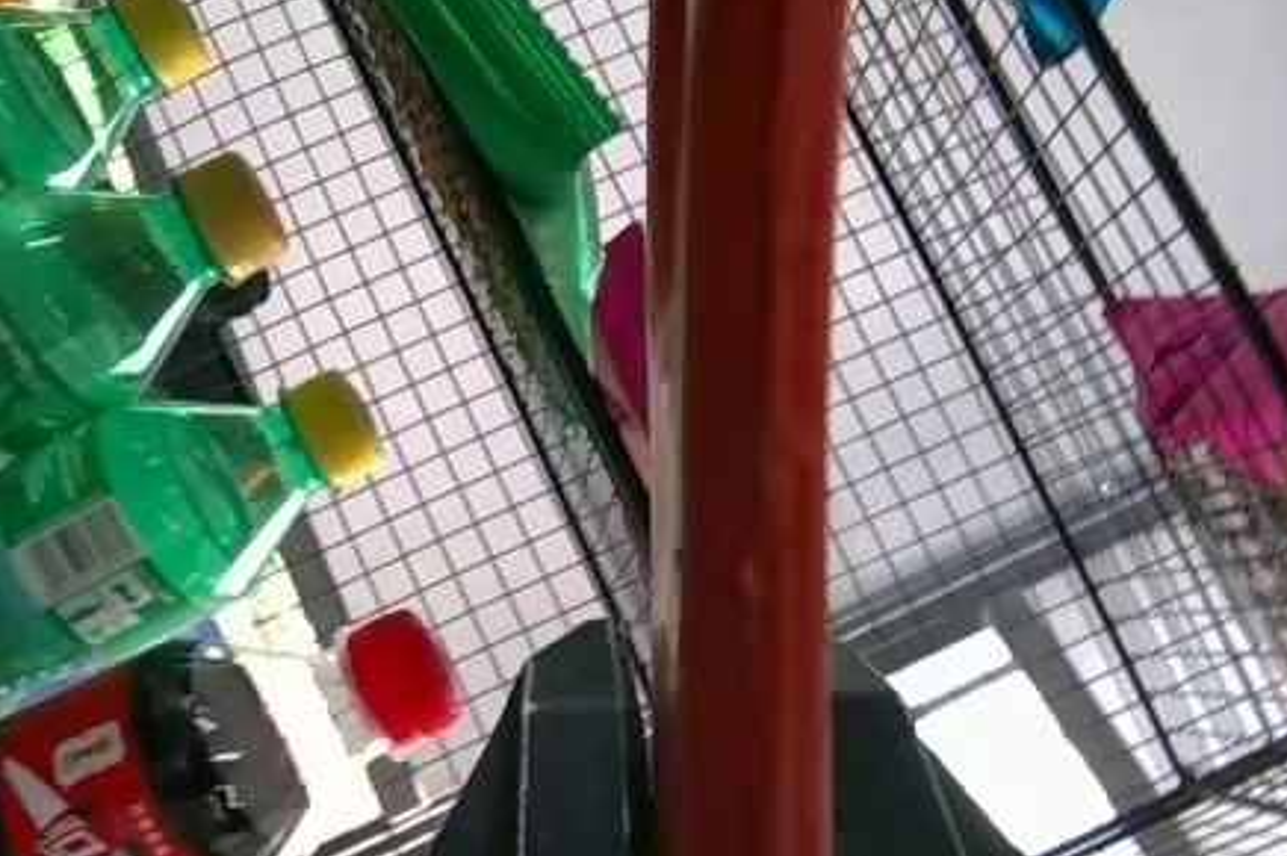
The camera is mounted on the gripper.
Q1. How many meters is the bottle from the camera along each axis? The axes are x right, y forward, z up; give signed x, y, z.
A1. (-0.126, 0.280, 0.055)

